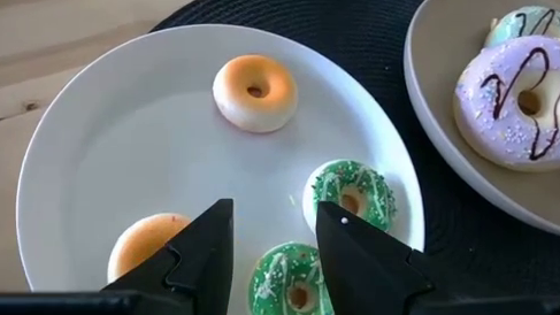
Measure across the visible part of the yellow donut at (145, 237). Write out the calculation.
Real size ≈ 3.6 cm
Opposite edges: (108, 265), (176, 214)
Size in pixels = √((176 - 108)² + (265 - 214)²) = 85 px
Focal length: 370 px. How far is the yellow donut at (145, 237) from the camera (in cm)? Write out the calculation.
Distance = focal length × real size / size in pixels = 370 × 3.6 / 85 = 15.7 cm
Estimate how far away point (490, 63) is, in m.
0.228
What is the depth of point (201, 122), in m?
0.218
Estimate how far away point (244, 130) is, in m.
0.221
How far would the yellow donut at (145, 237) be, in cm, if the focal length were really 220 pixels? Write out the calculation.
Distance = focal length × real size / size in pixels = 220 × 3.6 / 85 = 9.3 cm
